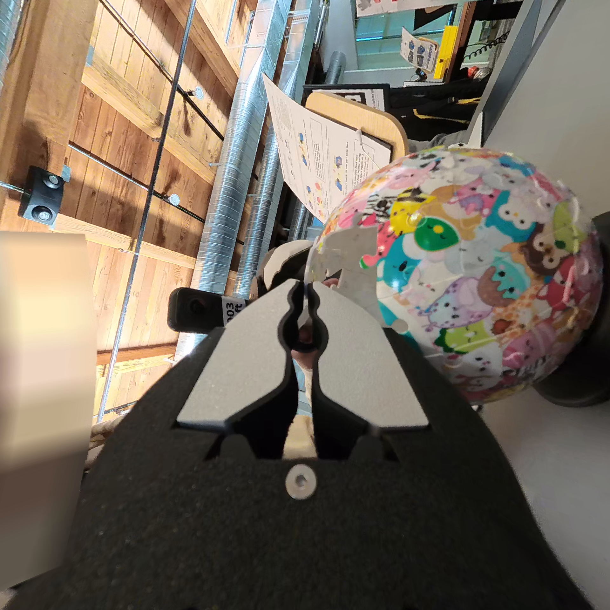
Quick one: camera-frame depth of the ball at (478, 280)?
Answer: I'd estimate 8.4 centimeters.
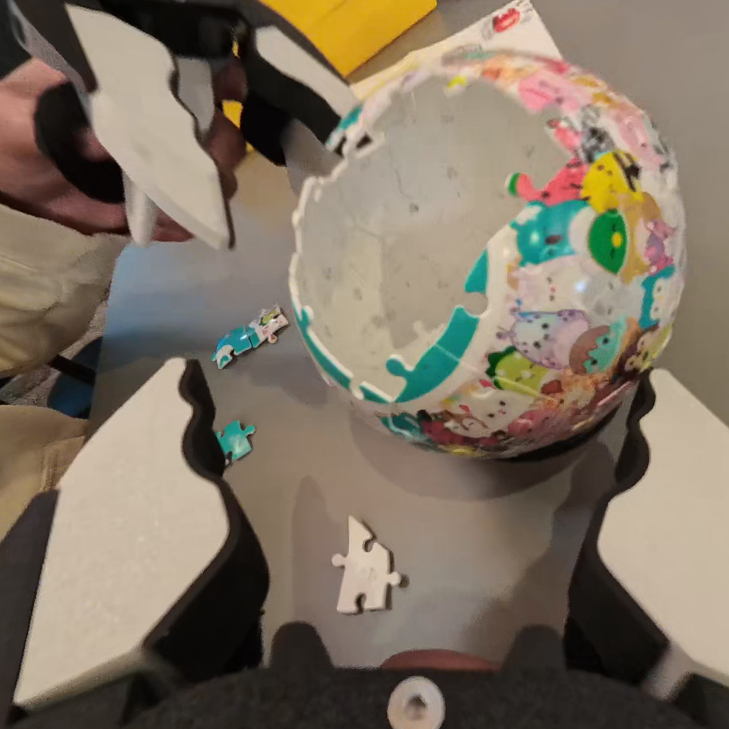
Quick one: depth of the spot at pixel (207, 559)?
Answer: I'd estimate 7.0 centimeters.
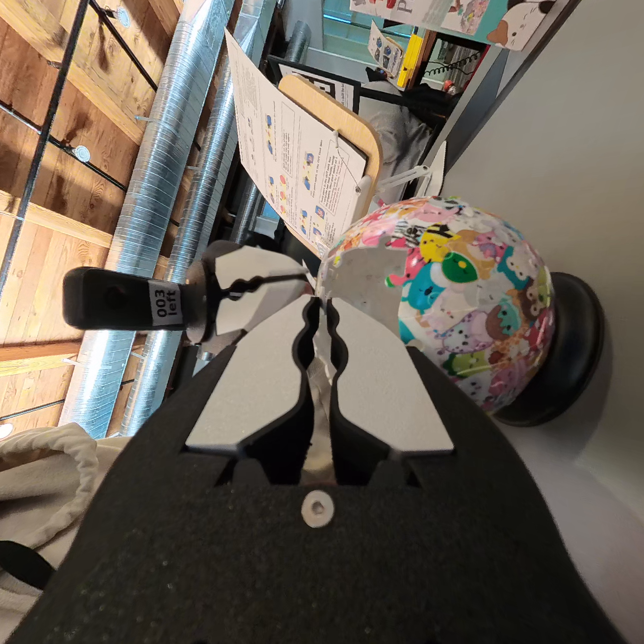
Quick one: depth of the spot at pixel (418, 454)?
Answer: I'd estimate 6.2 centimeters.
